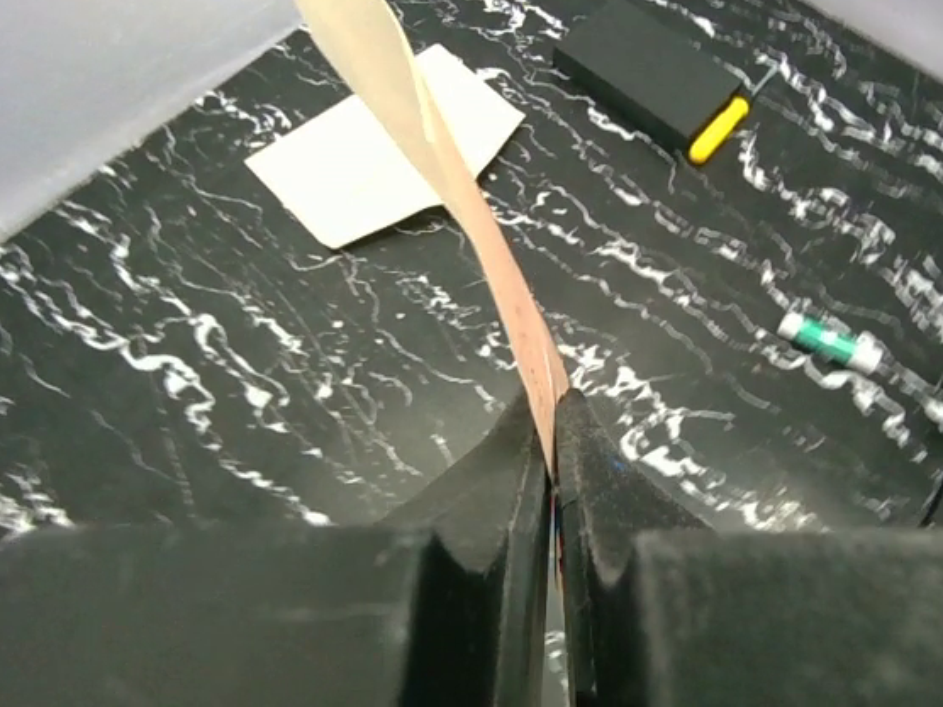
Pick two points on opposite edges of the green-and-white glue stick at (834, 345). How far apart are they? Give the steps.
True span ≈ 8.5 cm
Endpoints: (781, 324), (879, 363)
Span in the image = √((879 - 781)² + (363 - 324)²) = 105 px
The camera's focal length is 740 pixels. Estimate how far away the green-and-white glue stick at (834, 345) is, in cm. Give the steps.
Depth = focal length · true span / span in the image = 740 · 8.5 / 105 = 59.9 cm
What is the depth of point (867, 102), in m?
0.744
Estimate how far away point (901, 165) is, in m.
0.710
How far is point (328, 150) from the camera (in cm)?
64.9
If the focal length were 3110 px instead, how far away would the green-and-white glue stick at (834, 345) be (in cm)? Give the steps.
Depth = focal length · true span / span in the image = 3110 · 8.5 / 105 = 251.8 cm
